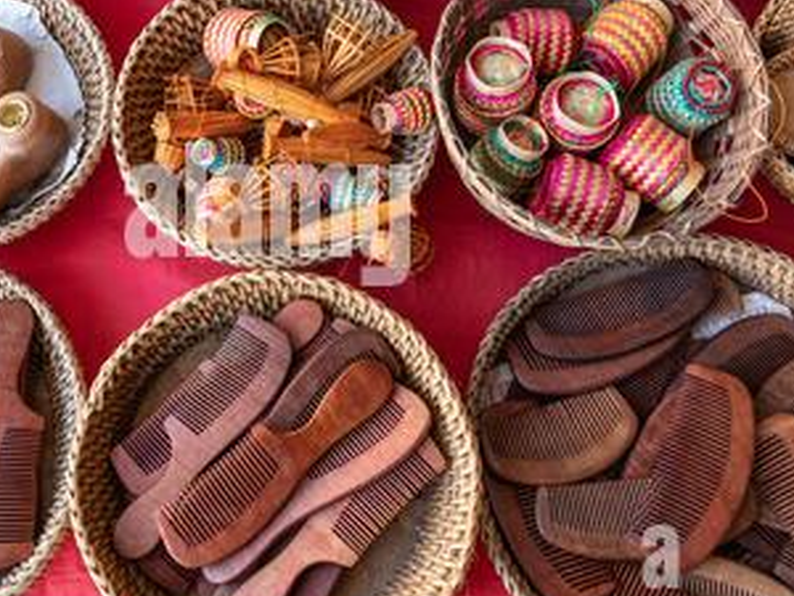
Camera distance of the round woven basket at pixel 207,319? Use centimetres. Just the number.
85.5
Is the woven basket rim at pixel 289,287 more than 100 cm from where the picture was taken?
no
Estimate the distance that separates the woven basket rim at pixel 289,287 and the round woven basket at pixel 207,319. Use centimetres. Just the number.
6.0
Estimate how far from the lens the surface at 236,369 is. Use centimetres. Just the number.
82.7
